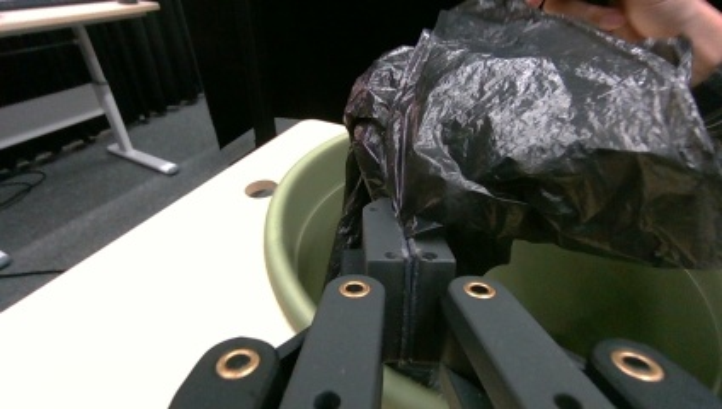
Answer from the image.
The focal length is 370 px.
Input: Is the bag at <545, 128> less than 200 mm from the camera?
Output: Yep.
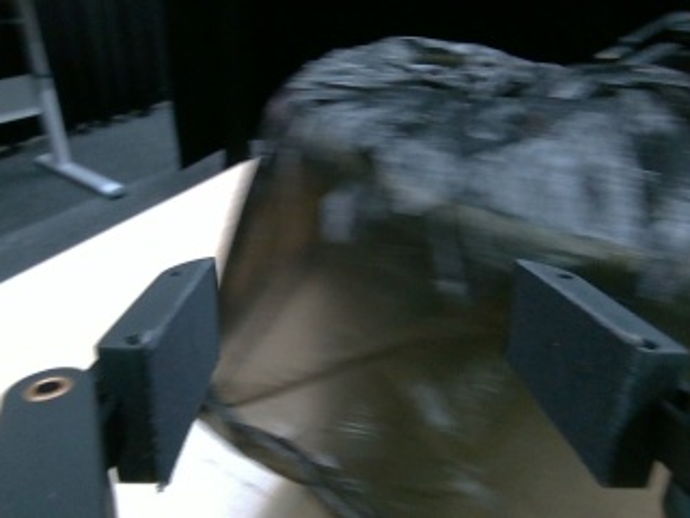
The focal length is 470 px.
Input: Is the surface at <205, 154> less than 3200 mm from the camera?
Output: Yep.
